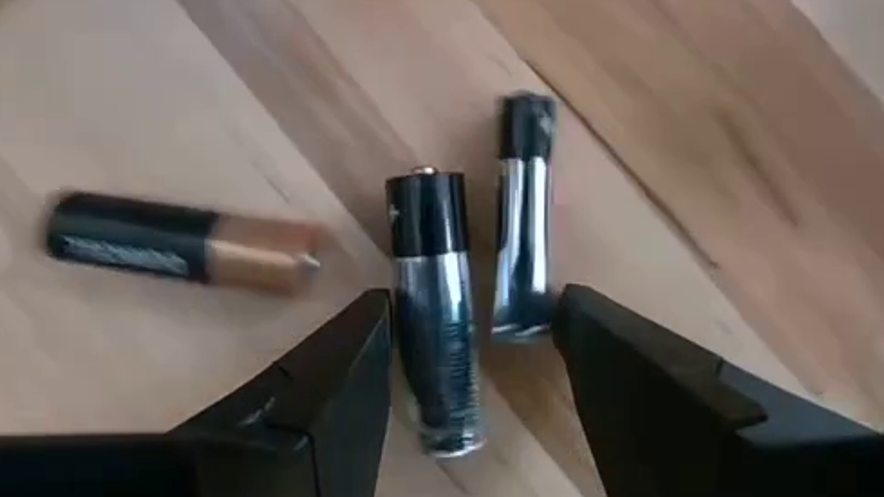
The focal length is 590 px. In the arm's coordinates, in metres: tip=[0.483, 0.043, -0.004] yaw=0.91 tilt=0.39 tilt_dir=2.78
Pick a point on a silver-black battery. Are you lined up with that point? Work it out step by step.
Silver-black battery: pixel (436, 311)
Spot straight below the gripper: (487, 313)
Gap right in the image ≈ -0.008 m
Gap up in the image ≈ 0.002 m
Image right, in the arm's axes = (cos(yaw), sin(yaw)) = (cos(0.91), sin(0.91)) = (0.614, 0.790)
Image up, in the arm's axes = (-sin(yaw), cos(yaw)) = (-0.790, 0.614)
Move = gap right * image right + gap up * image up = -0.008 * (0.614, 0.790) + 0.002 * (-0.790, 0.614) = (-0.006, -0.005) m
New position = tip + move = (0.483, 0.043) + (-0.006, -0.005) = (0.477, 0.038) m
Distance to move = sqrt((-0.006)^2 + (-0.005)^2) = 0.008 m
Lined up (within 0.02 m)? 0.008 < 0.02, so yes
